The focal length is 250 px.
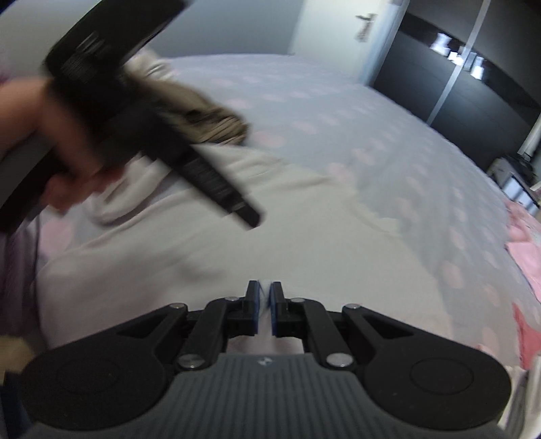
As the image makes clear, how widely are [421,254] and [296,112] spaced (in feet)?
1.67

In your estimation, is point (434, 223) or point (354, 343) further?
point (434, 223)

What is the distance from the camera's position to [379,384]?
46mm

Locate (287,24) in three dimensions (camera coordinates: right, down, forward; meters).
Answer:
(0.227, -2.158, 2.047)

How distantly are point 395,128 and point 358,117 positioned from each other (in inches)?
8.08

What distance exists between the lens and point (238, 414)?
0.04 meters

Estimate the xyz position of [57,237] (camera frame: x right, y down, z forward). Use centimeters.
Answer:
(-28.7, 1.4, 26.3)

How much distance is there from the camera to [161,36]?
52.82 inches

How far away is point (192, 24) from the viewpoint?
1.42m

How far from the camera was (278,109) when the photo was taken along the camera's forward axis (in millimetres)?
664

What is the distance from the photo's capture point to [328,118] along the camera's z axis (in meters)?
0.73

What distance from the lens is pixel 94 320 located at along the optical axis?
0.22 m

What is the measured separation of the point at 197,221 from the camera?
341 millimetres

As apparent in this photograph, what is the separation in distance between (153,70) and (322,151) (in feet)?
1.36

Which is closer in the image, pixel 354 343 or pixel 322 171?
pixel 354 343

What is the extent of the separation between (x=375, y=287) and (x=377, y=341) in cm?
31.7

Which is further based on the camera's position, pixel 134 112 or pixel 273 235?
pixel 273 235

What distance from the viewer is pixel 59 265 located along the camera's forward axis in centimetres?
24.0

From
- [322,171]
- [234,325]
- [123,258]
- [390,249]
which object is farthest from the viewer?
[322,171]

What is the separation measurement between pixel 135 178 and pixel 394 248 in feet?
1.46

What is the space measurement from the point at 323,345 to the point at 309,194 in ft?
1.28

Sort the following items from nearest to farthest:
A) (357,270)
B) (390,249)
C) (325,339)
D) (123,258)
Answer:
(325,339), (123,258), (357,270), (390,249)

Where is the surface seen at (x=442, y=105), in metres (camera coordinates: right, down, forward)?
(1.620, -1.122, 1.715)
